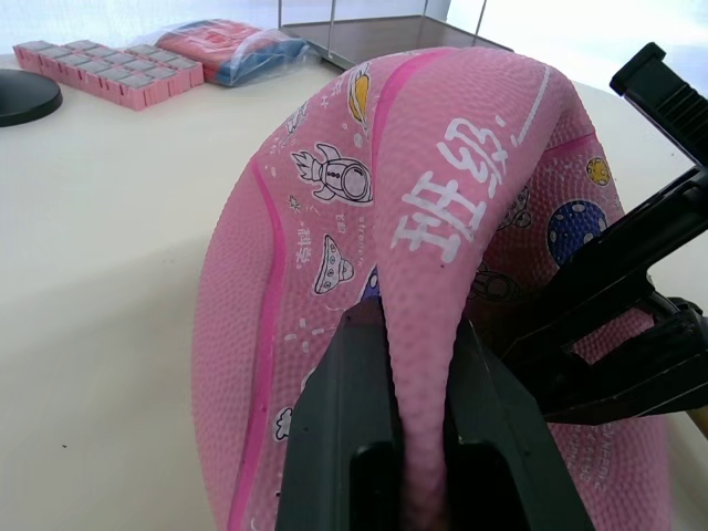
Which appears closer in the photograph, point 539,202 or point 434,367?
point 434,367

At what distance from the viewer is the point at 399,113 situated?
82 millimetres

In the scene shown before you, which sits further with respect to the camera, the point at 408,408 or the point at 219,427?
the point at 219,427

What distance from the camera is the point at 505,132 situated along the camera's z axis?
0.080 meters

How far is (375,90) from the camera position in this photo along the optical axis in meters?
0.100

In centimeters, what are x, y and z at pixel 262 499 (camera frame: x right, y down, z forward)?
(-1.9, 4.9, 9.2)

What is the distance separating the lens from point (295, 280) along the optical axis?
0.122 metres

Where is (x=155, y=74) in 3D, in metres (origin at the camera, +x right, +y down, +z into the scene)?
(-0.185, -0.179, 0.402)

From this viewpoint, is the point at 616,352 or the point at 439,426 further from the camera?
the point at 616,352

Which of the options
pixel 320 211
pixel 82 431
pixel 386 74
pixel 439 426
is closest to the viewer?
pixel 439 426

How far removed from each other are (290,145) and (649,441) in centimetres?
12.8

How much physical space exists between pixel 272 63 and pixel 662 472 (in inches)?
19.50

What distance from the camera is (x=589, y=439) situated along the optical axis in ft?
0.379

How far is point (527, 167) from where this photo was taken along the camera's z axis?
0.085 meters

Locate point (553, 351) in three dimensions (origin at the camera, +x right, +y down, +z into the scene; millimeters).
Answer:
(57, 24, 125)

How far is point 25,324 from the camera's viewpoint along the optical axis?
0.193m

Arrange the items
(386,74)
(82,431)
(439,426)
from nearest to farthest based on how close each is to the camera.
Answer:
(439,426) < (386,74) < (82,431)

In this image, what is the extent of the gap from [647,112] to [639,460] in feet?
0.302

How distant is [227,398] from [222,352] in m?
0.013

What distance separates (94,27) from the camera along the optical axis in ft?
1.612

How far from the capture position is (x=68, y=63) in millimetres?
389

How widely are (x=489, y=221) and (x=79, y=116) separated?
0.393 metres

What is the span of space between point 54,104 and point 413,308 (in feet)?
1.343
